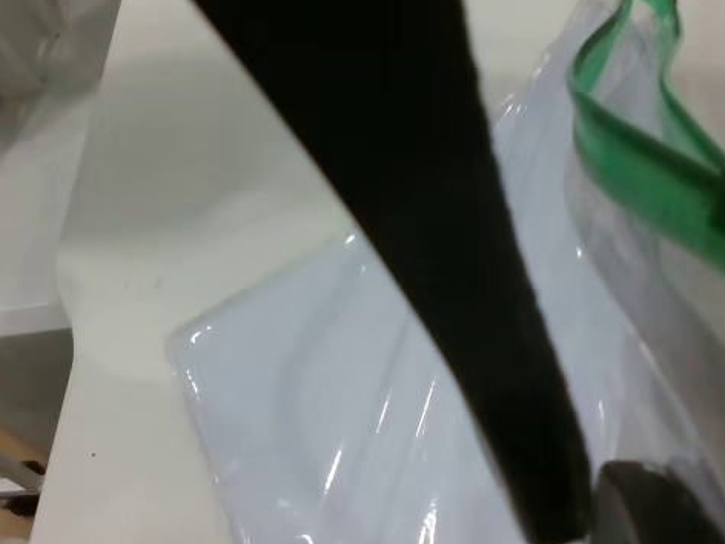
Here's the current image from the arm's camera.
the surface at <166, 312> vs the surface at <327, 374> nearer:
surface at <327, 374>
which nearer the surface at <59, 530> or the surface at <214, 205>:
surface at <59, 530>
the surface at <96, 277> depth (from camera) (cm):
39.1
